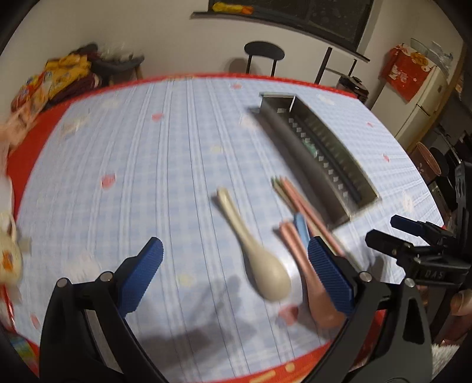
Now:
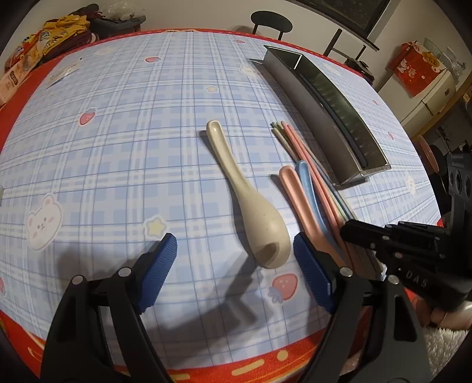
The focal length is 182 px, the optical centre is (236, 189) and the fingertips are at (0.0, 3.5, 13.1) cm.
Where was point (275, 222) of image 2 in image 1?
[277, 270]
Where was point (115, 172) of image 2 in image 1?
[145, 236]
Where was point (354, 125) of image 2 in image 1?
[346, 162]
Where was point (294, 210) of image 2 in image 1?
[294, 258]
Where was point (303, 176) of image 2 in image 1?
[300, 227]
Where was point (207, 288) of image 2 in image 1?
[228, 323]
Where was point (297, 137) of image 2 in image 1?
[294, 188]
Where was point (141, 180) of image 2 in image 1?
[169, 243]
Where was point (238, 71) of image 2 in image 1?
[238, 125]
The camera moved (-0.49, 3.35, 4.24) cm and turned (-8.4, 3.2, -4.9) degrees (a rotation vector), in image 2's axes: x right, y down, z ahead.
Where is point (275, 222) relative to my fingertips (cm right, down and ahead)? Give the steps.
Same point in image 1: (277, 270)
Lens distortion: too large to triangulate
Depth: about 14.1 cm
Right of the camera: about 3.1 cm
Down from the camera: about 2.7 cm
From the fingertips = (right, down, depth) - fingertips = (3.1, 2.7, 14.1) - (0.0, 3.5, 13.1) = (3.1, -0.8, 1.0) cm
Is that point where the fingertips would close? maybe
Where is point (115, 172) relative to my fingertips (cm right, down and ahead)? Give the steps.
Same point in image 1: (145, 236)
Lens distortion: too large to triangulate
Depth: about 14.2 cm
Right of the camera: about -11.2 cm
Down from the camera: about -1.5 cm
From the fingertips = (right, down, depth) - fingertips = (-11.2, -1.5, 14.2) - (0.0, 3.5, 13.1) = (-11.2, -5.0, 1.1) cm
Is that point where the fingertips would close? no
